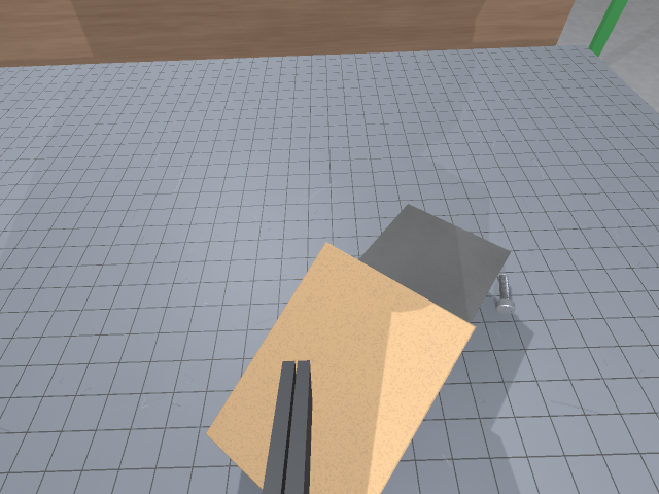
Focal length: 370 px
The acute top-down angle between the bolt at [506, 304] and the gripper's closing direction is 74°.
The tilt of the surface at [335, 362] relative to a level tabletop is 27°.
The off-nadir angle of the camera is 39°.
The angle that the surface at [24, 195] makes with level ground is 0°.
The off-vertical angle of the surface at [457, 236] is 90°.
